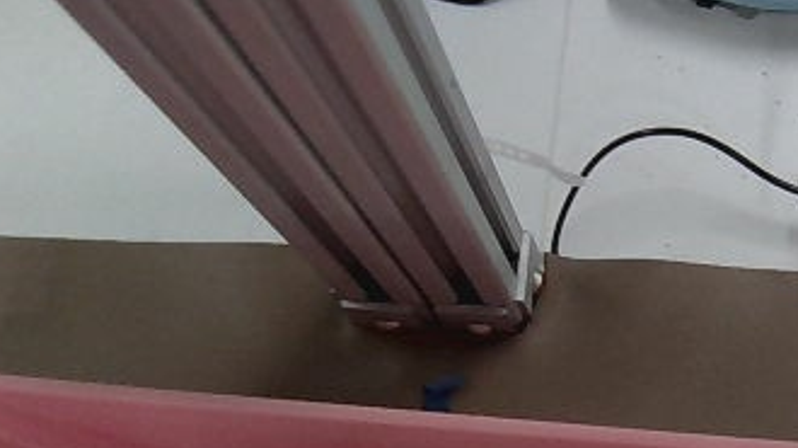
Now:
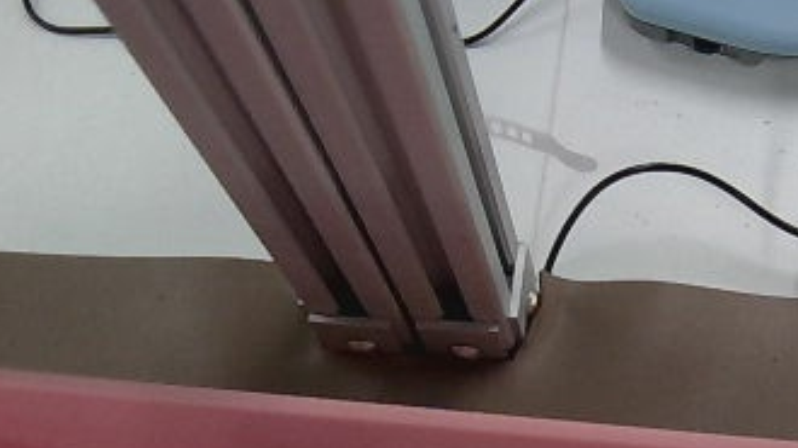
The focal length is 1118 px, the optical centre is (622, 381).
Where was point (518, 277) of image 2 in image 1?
[523, 263]
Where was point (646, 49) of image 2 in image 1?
[650, 4]
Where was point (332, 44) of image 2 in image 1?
[345, 118]
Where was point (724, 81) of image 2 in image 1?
[724, 33]
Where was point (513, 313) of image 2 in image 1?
[520, 296]
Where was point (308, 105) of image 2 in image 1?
[328, 158]
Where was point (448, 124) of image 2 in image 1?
[448, 167]
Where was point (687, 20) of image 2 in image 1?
out of view
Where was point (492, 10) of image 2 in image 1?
out of view
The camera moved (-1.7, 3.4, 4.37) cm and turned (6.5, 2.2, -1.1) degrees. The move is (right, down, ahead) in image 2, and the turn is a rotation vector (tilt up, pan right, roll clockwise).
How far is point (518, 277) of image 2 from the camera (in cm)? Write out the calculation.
Same point in image 1: (523, 263)
Lens distortion: small
Corrected for the turn = (523, 263) rotated by (-6.5, -2.2, 1.1) degrees = (481, 388)
Parallax in y = 388 − 277 = 111 px
Pixels from centre = 388 − 381 = 7 px
Depth = (focal length × move down − pixels from centre × move ahead) ÷ parallax = (1118 × 3.4 − 7 × 4.37) ÷ 111 = (3801.2 − 30.59) ÷ 111 = 3770.61 ÷ 111 = 34.0 cm
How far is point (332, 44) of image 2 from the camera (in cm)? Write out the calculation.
Same point in image 1: (345, 118)
Lens distortion: small
Corrected for the turn = (345, 118) rotated by (-6.5, -2.2, 1.1) degrees = (309, 241)
Parallax in y = 241 − 44 = 197 px
Pixels from centre = 241 − 381 = -140 px
Depth = (focal length × move down − pixels from centre × move ahead) ÷ parallax = (1118 × 3.4 − (-140) × 4.37) ÷ 197 = (3801.2 − (-611.8)) ÷ 197 = 4413 ÷ 197 = 22.4 cm
